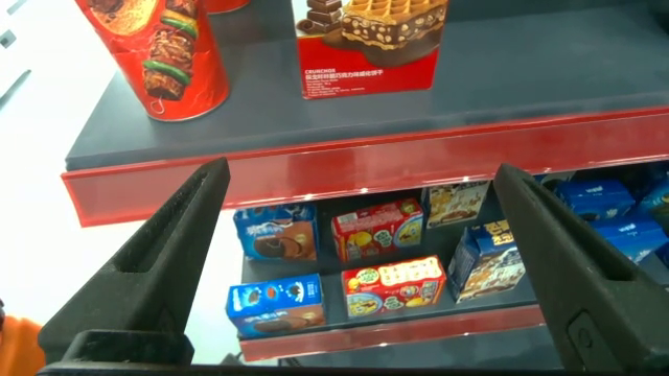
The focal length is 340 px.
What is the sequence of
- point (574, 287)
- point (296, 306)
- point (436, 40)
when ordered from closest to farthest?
point (574, 287) < point (436, 40) < point (296, 306)

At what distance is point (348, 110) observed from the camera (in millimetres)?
248

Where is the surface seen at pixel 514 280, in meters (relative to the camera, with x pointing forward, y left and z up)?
(0.520, -0.277, -0.135)

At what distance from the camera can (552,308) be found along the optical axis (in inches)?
3.63

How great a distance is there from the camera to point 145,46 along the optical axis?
21.2cm

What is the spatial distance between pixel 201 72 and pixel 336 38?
0.096 metres

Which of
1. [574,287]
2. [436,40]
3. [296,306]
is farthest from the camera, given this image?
[296,306]

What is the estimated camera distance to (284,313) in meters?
0.484

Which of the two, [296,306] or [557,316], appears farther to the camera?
[296,306]

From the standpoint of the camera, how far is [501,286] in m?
0.527

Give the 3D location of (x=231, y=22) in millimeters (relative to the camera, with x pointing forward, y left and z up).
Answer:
(354, 108, 178)

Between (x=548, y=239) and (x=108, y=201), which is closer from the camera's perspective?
(x=548, y=239)

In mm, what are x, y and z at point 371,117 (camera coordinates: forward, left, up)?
(240, -26, 53)

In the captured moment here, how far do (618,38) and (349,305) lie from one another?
43.3 cm

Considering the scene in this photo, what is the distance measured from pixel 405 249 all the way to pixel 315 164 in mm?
415

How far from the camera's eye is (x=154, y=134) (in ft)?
0.797

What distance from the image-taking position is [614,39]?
11.47 inches

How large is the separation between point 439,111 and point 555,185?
16.93 inches

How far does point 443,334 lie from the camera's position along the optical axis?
0.569m

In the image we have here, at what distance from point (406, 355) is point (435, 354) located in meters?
0.049

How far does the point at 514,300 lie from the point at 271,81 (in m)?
0.495

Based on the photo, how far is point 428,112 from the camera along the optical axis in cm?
24.0

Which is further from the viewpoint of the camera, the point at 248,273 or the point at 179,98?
the point at 248,273
